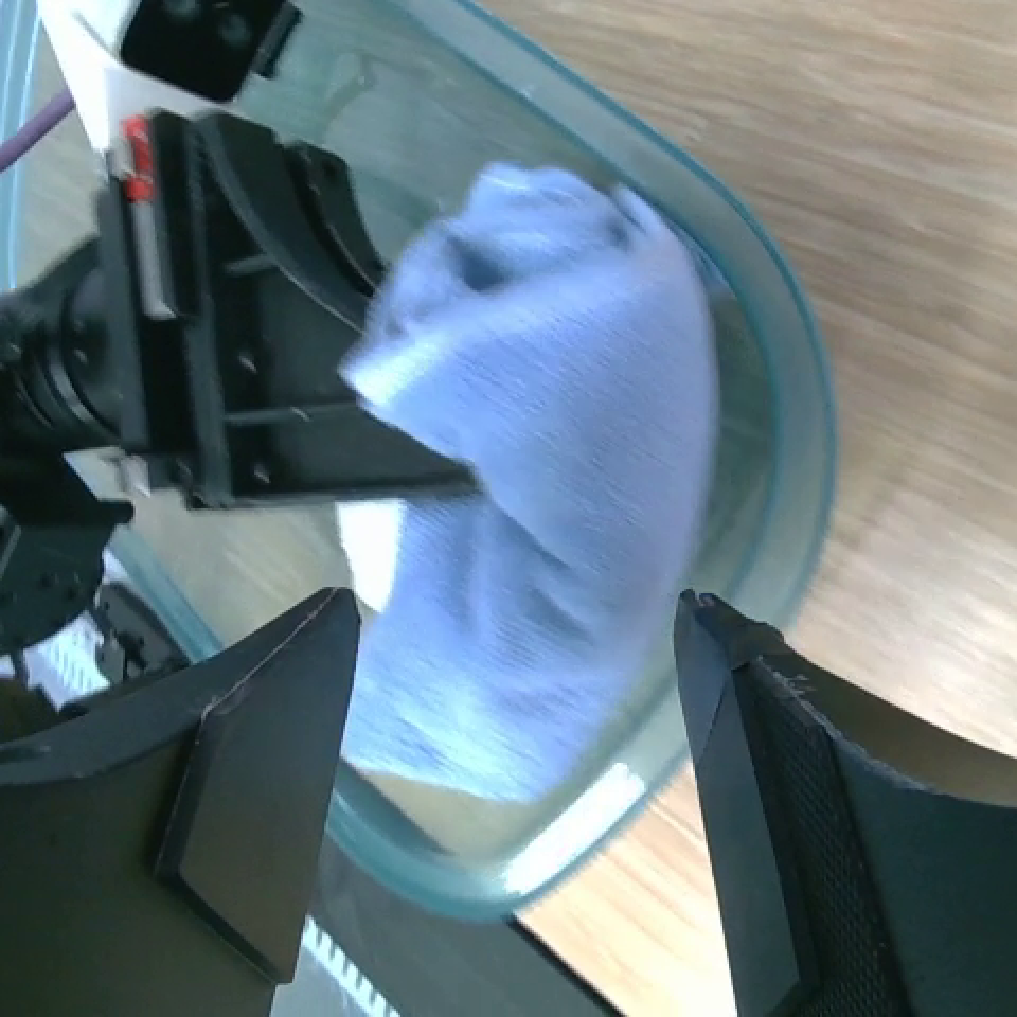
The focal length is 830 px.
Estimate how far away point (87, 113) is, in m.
0.223
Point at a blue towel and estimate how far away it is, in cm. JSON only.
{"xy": [537, 344], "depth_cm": 16.2}
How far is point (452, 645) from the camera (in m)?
0.195
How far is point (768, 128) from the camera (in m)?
0.233
